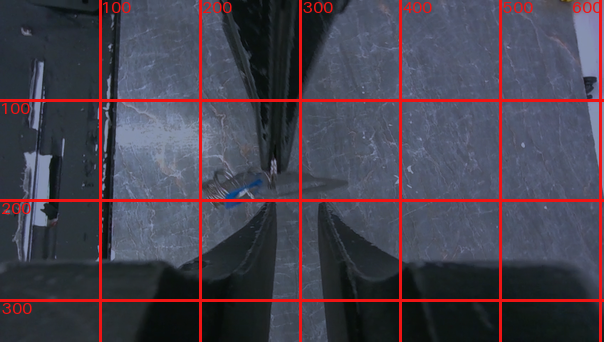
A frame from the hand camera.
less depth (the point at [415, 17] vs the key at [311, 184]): The key at [311, 184].
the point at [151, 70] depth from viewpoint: 34.0 centimeters.
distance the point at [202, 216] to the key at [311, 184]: 12.8 centimeters.
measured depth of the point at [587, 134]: 49.6 centimeters.
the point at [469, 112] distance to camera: 44.2 centimeters.
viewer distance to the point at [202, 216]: 33.2 centimeters.
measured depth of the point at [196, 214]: 33.1 centimeters.
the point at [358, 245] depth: 9.0 centimeters.
